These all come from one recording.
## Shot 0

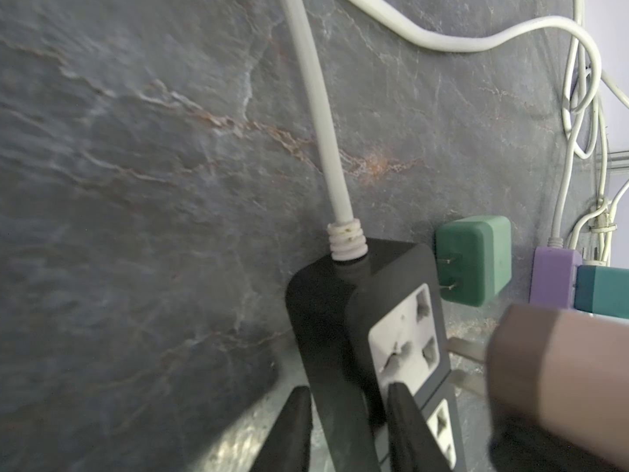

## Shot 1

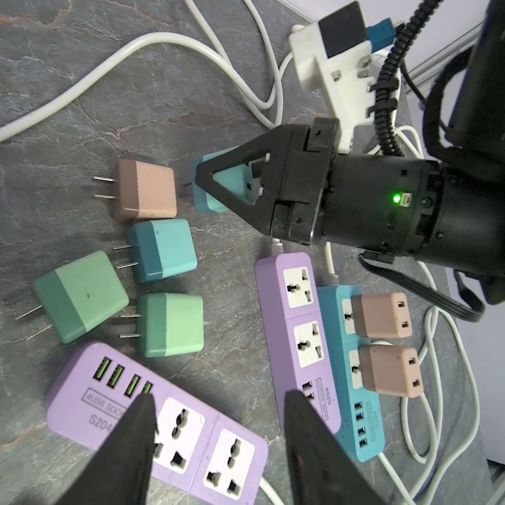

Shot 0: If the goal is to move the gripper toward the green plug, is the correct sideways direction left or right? right
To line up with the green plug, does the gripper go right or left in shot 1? left
